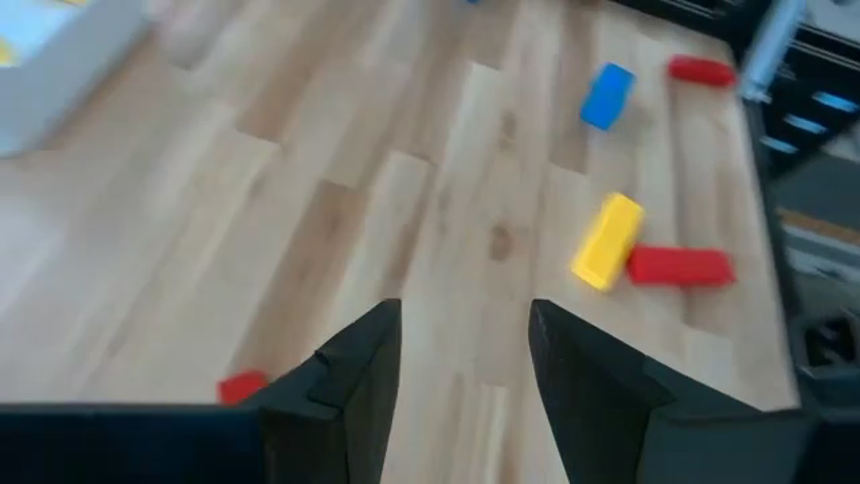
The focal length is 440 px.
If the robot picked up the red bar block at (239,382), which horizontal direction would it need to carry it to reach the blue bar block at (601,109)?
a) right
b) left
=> a)
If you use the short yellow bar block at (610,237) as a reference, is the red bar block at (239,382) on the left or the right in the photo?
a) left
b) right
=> a)
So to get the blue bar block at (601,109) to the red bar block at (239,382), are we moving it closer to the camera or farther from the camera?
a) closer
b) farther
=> a)
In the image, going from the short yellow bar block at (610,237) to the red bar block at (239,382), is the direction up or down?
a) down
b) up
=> a)
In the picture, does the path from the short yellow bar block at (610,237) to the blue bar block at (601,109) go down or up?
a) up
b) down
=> a)
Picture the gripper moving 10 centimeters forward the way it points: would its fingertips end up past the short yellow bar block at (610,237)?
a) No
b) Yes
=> a)
